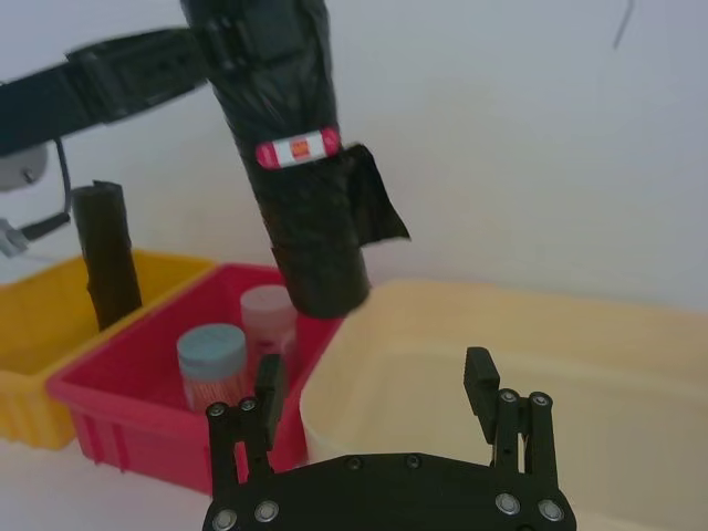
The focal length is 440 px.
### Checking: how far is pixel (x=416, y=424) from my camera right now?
33.3 cm

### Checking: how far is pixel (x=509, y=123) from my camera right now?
38.0 cm

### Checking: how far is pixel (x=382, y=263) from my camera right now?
47.3 cm

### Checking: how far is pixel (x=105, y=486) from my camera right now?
28.4 cm

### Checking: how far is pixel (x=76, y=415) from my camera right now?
29.1 cm

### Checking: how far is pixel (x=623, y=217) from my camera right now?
37.8 cm

